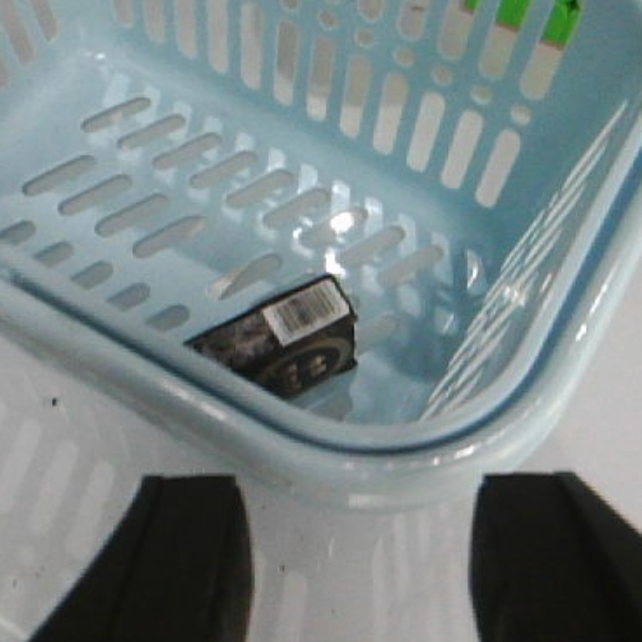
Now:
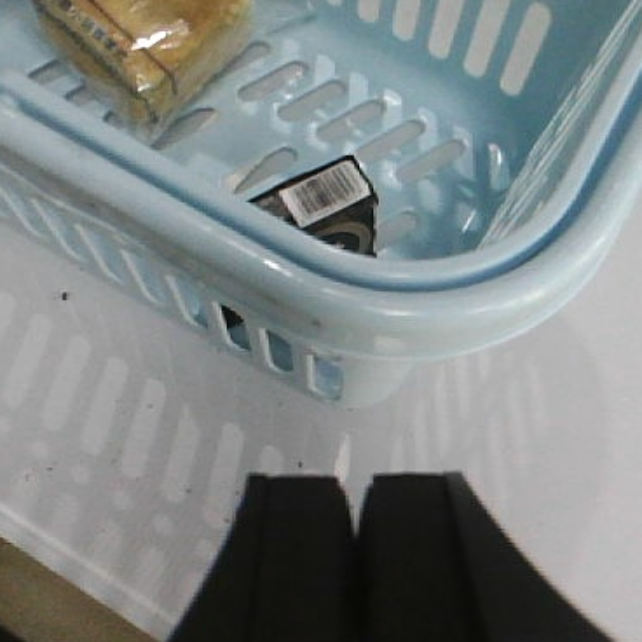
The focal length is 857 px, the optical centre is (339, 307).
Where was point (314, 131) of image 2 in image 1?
[299, 237]
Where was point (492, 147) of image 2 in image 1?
[469, 253]
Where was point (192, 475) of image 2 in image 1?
hidden
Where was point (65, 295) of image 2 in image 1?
[55, 401]
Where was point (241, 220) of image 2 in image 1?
[217, 385]
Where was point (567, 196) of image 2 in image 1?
[523, 364]
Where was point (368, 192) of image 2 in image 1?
[347, 310]
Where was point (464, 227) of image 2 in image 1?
[443, 330]
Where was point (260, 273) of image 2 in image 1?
[235, 437]
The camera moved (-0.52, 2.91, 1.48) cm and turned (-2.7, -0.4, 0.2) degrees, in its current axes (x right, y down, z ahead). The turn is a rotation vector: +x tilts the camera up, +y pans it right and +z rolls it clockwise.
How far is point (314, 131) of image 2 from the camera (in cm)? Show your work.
Same point in image 1: (299, 237)
Lens distortion: small
Without the rotation = (299, 237) rotated by (2.7, 0.4, -0.2) degrees = (304, 196)
Shift in y = 196 − 131 = 65 px
Pixels from centre = 196 − 307 = -111 px
Depth = (focal length × move down − pixels from centre × move ahead) ÷ shift = (857 × 2.91 − (-111) × 1.48) ÷ 65 = (2493.87 − (-164.28)) ÷ 65 = 2658.15 ÷ 65 = 40.9 cm
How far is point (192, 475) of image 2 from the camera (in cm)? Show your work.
Same point in image 1: hidden, so can't triangulate
Depth ≈ 35.1 cm
